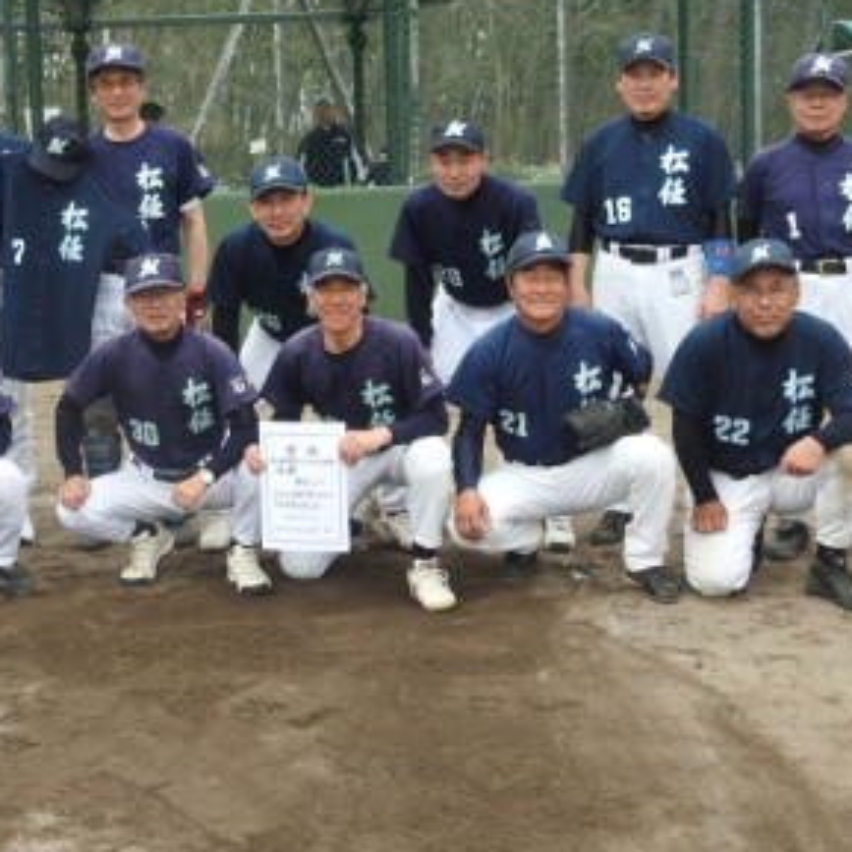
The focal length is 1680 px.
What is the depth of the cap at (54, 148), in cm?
571.0
